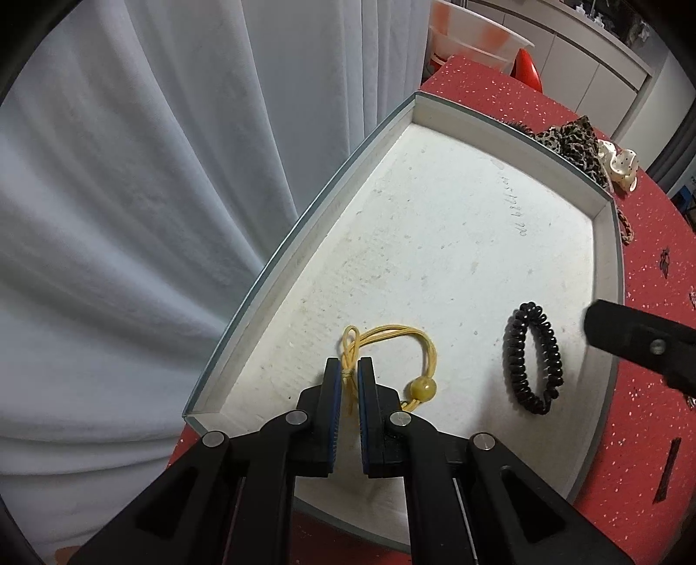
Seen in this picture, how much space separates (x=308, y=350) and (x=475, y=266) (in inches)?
4.44

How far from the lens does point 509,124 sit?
0.649 ft

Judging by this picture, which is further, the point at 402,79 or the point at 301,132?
the point at 402,79

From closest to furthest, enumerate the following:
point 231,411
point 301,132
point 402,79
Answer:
point 231,411, point 301,132, point 402,79

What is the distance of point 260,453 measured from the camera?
2.49 inches

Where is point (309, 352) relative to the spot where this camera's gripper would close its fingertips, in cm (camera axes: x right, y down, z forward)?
(-2.2, -0.5, 1.3)

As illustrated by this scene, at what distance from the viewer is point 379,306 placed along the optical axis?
0.15 metres

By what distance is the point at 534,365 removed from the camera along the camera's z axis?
0.432ft

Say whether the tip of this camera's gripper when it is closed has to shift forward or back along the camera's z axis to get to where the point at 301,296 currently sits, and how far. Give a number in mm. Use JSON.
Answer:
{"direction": "forward", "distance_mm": 24}

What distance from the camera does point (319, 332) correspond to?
14.6 centimetres

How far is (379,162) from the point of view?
0.19m

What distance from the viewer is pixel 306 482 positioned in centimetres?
11.6

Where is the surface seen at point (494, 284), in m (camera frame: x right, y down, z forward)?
(0.090, -0.008, 0.151)

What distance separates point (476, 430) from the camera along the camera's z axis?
0.403ft

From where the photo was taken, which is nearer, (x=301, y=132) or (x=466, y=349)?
(x=466, y=349)

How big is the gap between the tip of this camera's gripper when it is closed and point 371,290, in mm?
46

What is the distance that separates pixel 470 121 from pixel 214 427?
287mm

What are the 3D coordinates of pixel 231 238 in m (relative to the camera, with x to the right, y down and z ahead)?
(-0.182, -0.089, 0.375)

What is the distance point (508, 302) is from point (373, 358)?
0.298 ft

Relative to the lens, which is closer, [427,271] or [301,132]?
[427,271]

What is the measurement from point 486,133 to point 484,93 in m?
0.16

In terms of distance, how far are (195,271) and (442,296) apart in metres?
0.38

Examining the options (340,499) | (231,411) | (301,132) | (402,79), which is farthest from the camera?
(402,79)

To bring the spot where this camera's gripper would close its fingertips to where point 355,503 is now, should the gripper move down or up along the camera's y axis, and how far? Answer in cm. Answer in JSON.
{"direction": "down", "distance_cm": 7.5}

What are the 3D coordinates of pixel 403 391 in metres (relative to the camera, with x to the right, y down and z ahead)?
(0.027, 0.050, 0.133)

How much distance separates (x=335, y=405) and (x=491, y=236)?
0.15 m

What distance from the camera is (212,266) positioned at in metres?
0.39
